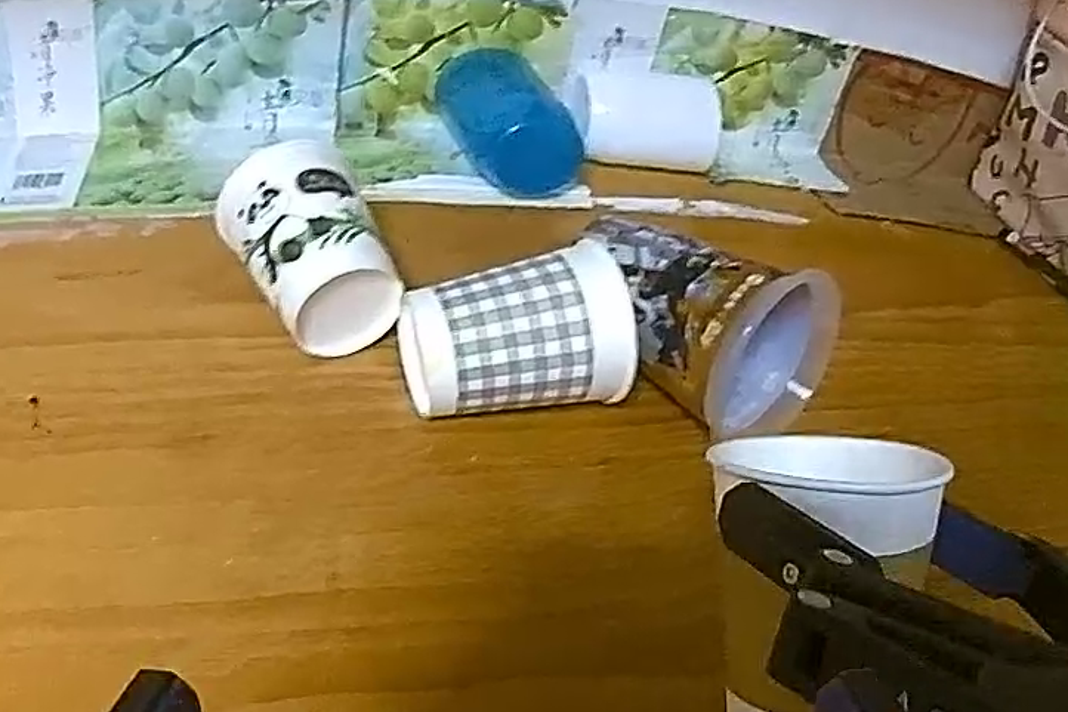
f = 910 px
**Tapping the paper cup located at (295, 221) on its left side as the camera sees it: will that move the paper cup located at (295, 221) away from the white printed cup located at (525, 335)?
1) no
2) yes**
1) no

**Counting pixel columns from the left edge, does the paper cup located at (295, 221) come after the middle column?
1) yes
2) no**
2) no

